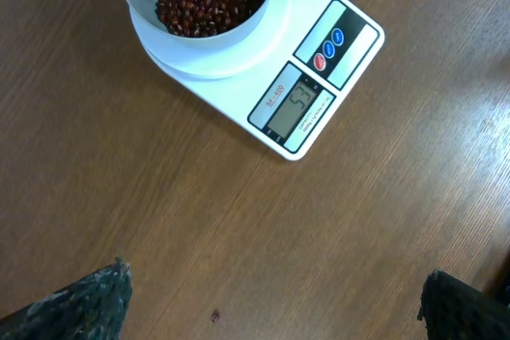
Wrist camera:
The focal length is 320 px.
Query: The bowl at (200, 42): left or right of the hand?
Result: That's left.
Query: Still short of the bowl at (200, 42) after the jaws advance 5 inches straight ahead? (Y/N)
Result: Y
